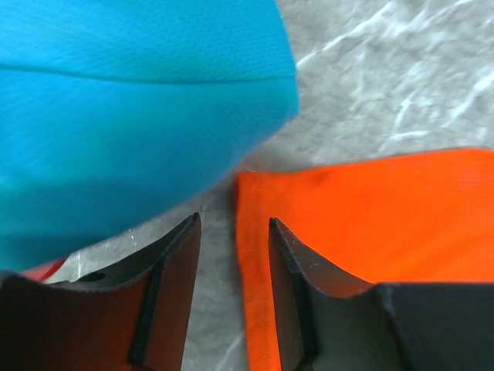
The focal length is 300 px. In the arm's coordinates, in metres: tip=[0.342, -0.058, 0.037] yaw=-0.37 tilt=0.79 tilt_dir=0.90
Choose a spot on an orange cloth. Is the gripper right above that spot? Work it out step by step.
Orange cloth: at (404, 218)
Where the gripper would land: (223, 212)
Error right in the picture ≈ 0.123 m
Error up in the picture ≈ -0.009 m
Picture right, in the arm's axes = (cos(yaw), sin(yaw)) = (cos(-0.37), sin(-0.37)) = (0.932, -0.362)
Picture up, in the arm's axes = (-sin(yaw), cos(yaw)) = (0.362, 0.932)
Move = error right × picture right + error up × picture up = 0.123 × (0.932, -0.362) + (-0.009) × (0.362, 0.932) = (0.111, -0.053) m
Goal = tip + move = (0.342, -0.058) + (0.111, -0.053) = (0.453, -0.111) m
Length of the move = √(0.111² + (-0.053)²) = 0.123 m
Lined up (within 0.02 m)? 0.123 ≥ 0.02, so no
